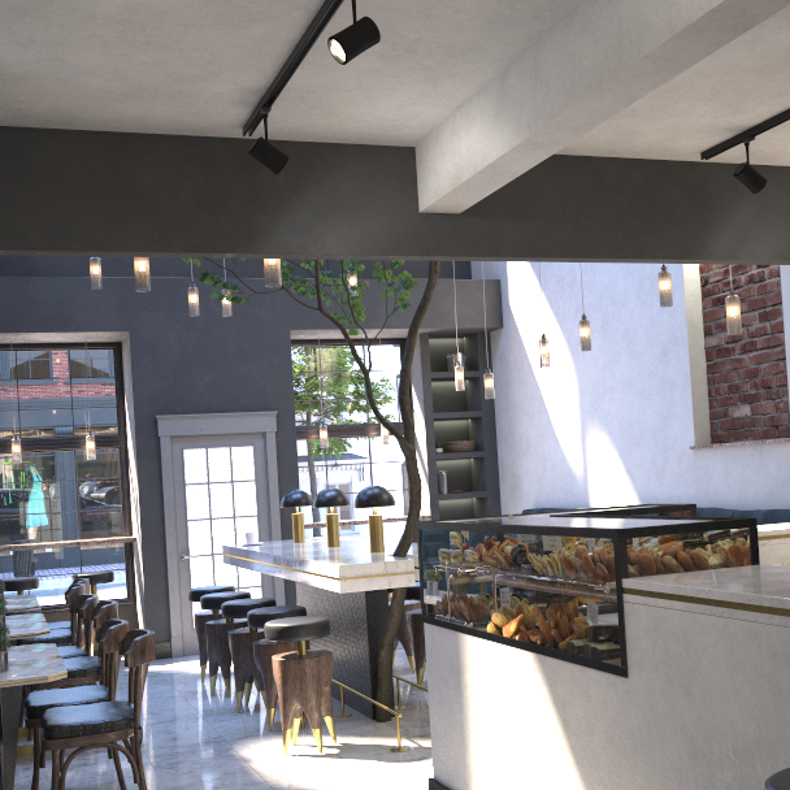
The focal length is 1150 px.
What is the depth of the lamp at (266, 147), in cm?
449.5
